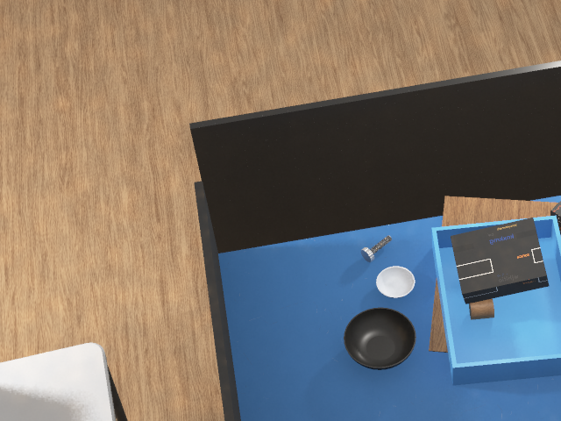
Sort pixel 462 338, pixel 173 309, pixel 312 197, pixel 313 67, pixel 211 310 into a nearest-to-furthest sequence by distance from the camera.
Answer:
1. pixel 211 310
2. pixel 462 338
3. pixel 312 197
4. pixel 173 309
5. pixel 313 67

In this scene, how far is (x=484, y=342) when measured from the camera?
3239 mm

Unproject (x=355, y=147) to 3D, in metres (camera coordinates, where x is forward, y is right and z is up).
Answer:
(3.697, 0.199, 0.166)

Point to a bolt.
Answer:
(374, 249)

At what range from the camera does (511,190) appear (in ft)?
12.887

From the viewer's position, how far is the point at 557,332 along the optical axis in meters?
3.236

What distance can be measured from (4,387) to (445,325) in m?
1.133

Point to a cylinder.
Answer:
(481, 310)

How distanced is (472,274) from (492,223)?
0.194m

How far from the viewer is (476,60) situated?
15.441 ft

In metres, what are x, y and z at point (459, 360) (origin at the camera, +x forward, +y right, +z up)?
(3.216, 0.413, -0.345)

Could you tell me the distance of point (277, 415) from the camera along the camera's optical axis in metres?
3.179

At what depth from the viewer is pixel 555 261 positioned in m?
3.362

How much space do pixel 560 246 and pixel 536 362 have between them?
0.324 metres

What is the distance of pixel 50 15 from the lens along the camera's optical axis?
199.04 inches

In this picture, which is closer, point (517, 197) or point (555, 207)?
point (555, 207)

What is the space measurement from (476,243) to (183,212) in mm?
1389

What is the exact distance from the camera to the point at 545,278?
3.189m

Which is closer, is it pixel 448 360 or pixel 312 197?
pixel 448 360
